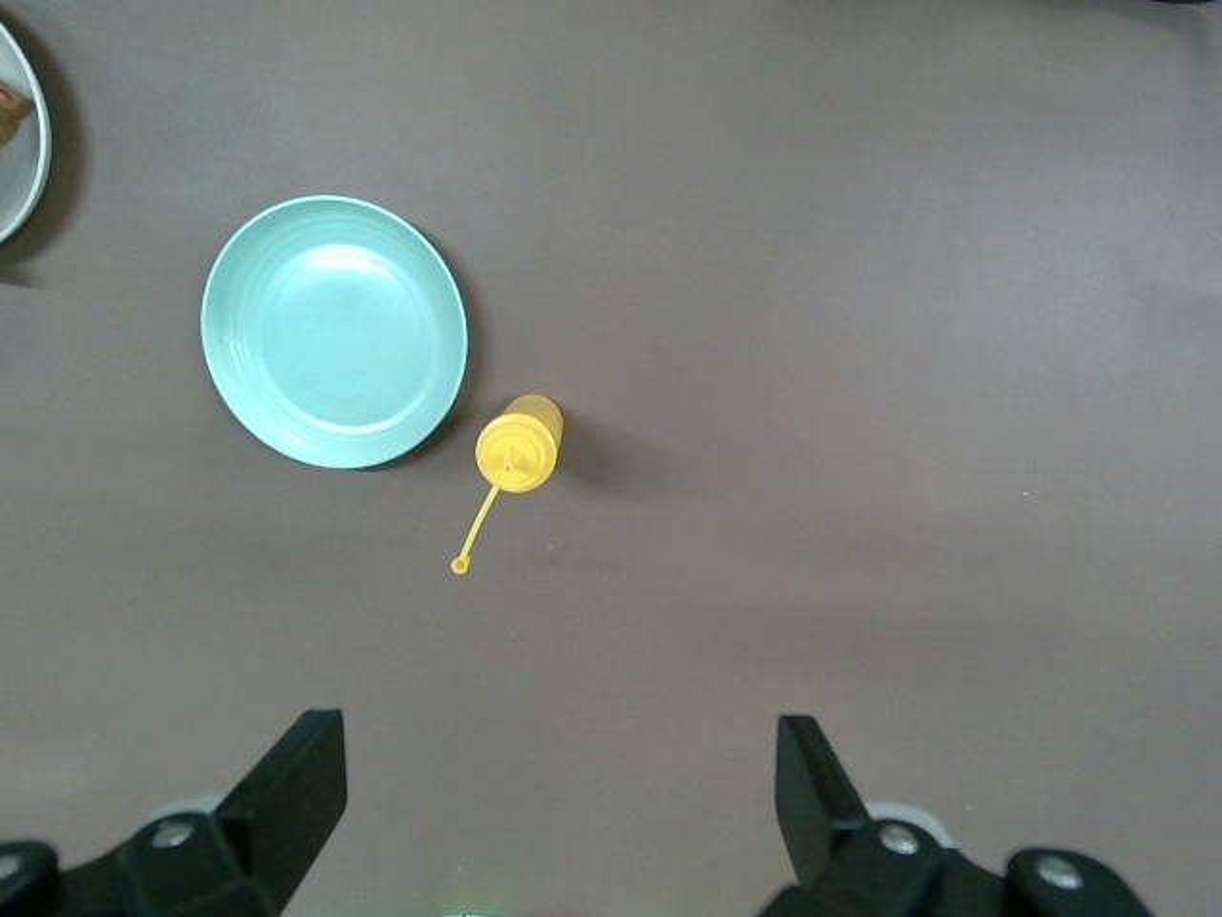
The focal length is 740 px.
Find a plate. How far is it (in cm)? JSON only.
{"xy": [333, 323], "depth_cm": 56.1}
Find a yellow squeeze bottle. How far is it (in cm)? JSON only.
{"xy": [520, 444], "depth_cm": 42.9}
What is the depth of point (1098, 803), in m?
0.635
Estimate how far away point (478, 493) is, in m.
0.591
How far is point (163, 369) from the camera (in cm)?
57.7
